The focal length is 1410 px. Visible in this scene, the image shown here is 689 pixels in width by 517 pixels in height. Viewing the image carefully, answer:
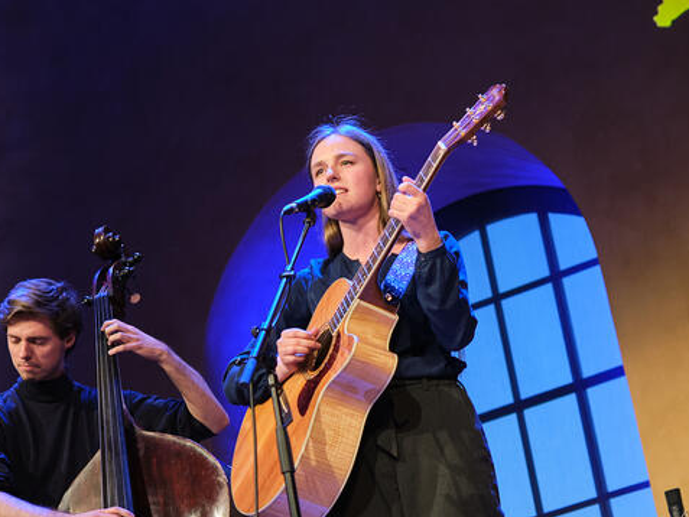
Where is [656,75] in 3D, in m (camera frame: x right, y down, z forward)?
(1.14, -0.67, 5.13)

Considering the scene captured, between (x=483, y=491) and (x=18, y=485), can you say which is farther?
(x=18, y=485)

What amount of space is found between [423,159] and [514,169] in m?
0.41

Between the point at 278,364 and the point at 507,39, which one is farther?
the point at 507,39

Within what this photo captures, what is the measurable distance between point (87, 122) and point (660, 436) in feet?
9.70

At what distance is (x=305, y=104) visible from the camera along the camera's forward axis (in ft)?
19.4

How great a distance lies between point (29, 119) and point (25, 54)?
32 cm

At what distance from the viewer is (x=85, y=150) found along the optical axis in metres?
6.34

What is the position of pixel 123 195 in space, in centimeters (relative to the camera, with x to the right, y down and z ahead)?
(-93, -26, 619)

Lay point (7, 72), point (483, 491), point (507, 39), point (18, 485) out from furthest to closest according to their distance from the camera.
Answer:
point (7, 72)
point (507, 39)
point (18, 485)
point (483, 491)

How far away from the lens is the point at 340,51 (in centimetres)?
588

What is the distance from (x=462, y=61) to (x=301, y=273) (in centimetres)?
253

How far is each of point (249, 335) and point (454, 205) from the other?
3.99 feet

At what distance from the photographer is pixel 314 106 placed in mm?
5887

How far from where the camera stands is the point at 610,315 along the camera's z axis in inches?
238

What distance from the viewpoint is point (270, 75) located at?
19.8 feet

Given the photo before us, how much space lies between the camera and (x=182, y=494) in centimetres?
340

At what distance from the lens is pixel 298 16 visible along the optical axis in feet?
19.7

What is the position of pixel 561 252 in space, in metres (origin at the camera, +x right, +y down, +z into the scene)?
(0.97, -0.03, 6.26)

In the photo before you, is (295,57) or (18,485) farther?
(295,57)

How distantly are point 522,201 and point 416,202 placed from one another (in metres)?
3.69

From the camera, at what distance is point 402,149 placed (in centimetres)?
591

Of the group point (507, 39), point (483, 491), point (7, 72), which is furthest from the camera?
point (7, 72)
